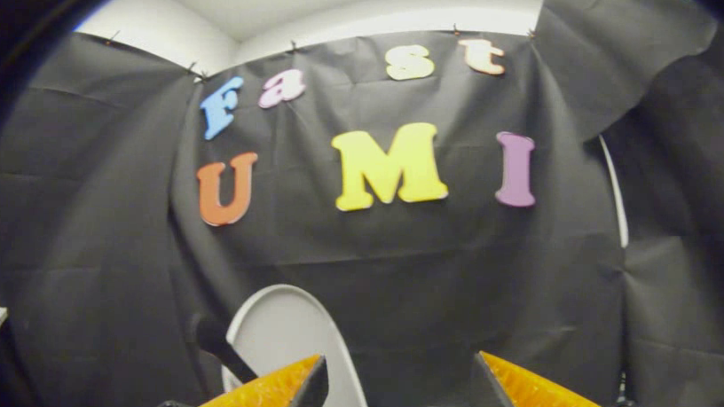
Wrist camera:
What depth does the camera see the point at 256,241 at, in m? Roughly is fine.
approximately 1.13 metres

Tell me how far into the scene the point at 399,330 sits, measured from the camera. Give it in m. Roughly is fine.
approximately 0.95 metres

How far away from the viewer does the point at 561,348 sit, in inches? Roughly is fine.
approximately 30 inches

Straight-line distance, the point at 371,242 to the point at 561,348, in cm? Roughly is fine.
approximately 90 centimetres

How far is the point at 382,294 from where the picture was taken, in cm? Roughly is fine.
approximately 99 centimetres

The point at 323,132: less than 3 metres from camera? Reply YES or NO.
YES

